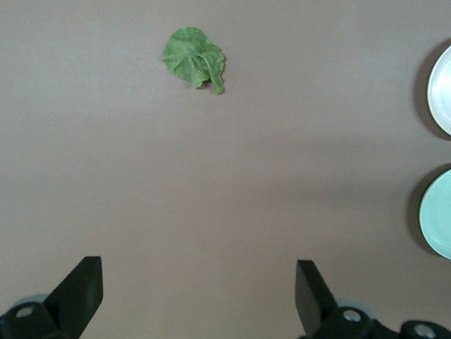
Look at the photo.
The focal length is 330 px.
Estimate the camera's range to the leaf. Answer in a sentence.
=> That's 23.4 in.
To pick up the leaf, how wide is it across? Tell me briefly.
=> 3.2 in or so.
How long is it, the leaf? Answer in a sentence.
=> It measures roughly 4.5 in.
